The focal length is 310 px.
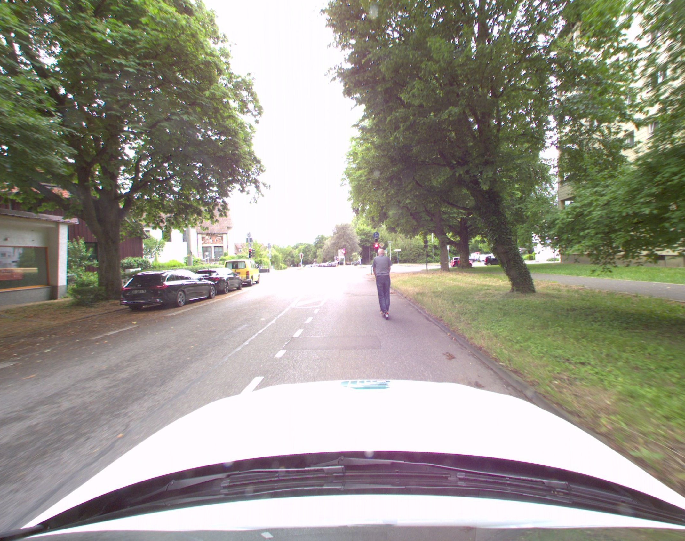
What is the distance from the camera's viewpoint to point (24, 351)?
6.30 meters

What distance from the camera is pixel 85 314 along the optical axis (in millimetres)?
11013

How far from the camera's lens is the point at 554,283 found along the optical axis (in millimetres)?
11876

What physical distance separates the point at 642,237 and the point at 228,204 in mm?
13555

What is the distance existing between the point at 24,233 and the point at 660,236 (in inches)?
868

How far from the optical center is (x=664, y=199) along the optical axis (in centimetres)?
393

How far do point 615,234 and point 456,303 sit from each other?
4.17m

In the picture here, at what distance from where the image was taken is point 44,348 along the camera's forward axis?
6.38m

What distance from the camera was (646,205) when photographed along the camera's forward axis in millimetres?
3656

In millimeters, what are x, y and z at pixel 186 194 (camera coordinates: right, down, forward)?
(-6722, -3267, 13828)

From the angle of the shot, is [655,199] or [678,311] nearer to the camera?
[655,199]

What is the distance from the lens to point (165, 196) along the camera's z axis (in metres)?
13.7

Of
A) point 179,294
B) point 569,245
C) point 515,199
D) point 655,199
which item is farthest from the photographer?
point 515,199

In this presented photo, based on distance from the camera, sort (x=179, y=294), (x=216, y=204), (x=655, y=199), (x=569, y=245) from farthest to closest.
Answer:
(x=216, y=204), (x=179, y=294), (x=569, y=245), (x=655, y=199)

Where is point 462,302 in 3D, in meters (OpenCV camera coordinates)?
(3.48, 0.91, 8.73)

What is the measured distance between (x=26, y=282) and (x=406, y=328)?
19.7m

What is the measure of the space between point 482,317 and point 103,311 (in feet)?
40.8

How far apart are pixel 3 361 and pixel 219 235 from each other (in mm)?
58555

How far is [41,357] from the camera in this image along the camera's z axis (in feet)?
19.0

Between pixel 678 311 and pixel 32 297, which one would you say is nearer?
pixel 678 311

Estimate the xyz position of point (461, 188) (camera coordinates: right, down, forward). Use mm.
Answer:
(3641, -2460, 9175)

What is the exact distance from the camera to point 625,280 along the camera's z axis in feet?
36.9

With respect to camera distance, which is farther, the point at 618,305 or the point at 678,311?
the point at 618,305
